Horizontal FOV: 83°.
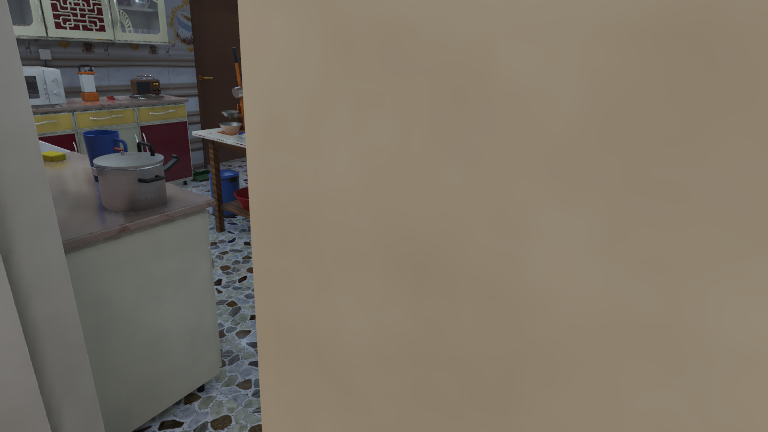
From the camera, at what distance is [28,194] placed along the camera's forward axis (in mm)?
977

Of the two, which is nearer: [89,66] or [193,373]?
[193,373]

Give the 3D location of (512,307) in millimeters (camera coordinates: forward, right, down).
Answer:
(214, 63, 45)

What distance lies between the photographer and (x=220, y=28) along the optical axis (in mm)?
4985

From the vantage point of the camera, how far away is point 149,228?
4.845 feet

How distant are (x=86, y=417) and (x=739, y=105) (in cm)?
155.1

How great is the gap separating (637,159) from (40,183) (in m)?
1.205

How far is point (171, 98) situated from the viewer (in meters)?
4.192

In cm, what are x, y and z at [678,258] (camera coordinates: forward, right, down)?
(16.9, 11.4, 1.6)

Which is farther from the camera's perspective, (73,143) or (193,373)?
(73,143)

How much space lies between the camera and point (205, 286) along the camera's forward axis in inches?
68.35

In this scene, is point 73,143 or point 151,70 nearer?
point 73,143

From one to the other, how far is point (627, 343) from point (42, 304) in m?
1.282

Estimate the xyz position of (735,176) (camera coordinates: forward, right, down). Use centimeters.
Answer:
(15.3, 12.3, -1.4)

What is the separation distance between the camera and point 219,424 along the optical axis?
1.747 metres

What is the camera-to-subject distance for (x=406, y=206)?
0.759 feet

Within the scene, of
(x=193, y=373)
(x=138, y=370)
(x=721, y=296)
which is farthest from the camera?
(x=193, y=373)

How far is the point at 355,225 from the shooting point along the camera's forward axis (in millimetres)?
254

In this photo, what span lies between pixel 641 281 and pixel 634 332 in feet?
0.078

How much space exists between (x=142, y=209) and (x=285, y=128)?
1.434m

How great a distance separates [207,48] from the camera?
16.103 ft

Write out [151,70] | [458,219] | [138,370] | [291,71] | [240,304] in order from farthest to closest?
[151,70] > [240,304] > [138,370] > [291,71] > [458,219]

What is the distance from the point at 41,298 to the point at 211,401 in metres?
1.003
